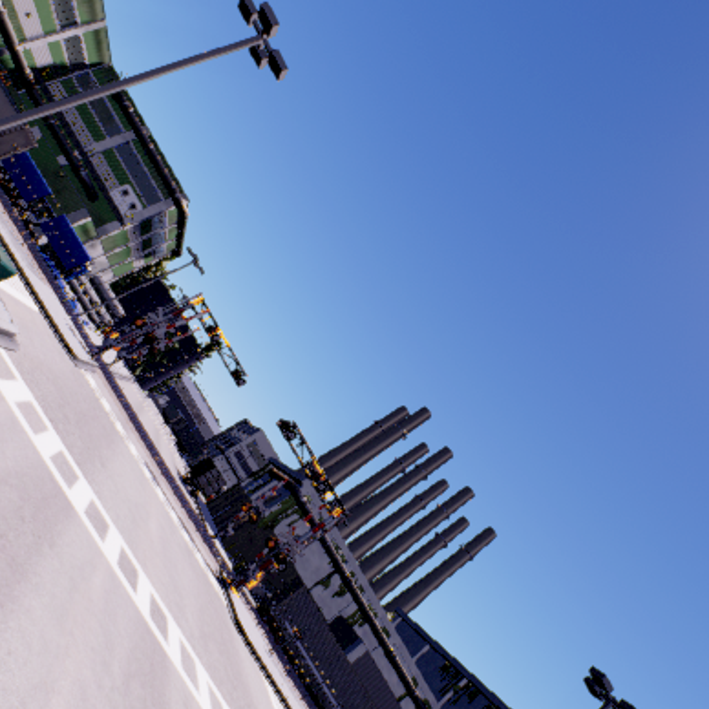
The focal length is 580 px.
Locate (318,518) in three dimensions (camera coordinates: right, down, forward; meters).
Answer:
(-3.69, 17.88, 65.37)

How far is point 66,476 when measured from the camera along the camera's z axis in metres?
13.9

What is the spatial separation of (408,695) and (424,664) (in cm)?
1035

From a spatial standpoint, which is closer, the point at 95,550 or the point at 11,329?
the point at 95,550

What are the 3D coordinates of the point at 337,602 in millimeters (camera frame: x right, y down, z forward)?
(-1664, 26996, 65185)

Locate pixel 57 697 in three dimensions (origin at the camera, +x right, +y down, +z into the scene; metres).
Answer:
(-3.38, 3.92, 7.10)

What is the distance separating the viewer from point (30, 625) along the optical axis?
750 centimetres

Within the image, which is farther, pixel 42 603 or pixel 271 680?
pixel 271 680

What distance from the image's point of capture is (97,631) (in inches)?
384

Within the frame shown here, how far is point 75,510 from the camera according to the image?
42.3 ft

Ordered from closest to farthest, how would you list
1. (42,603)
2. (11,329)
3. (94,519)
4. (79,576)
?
(42,603), (79,576), (94,519), (11,329)

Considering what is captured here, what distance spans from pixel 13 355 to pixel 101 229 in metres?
50.8

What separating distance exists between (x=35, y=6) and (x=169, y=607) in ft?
176

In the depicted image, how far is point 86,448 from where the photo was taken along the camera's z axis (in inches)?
732

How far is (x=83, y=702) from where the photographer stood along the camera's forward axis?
25.2ft

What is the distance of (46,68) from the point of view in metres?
58.4

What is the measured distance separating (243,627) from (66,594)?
77.3 feet

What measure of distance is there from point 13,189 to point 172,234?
2589 centimetres

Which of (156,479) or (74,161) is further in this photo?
(74,161)

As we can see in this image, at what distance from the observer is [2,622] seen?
6875 mm

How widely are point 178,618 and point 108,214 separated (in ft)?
180

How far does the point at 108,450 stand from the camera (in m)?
23.0

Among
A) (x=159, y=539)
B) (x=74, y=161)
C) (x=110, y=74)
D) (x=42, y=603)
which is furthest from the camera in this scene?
(x=110, y=74)
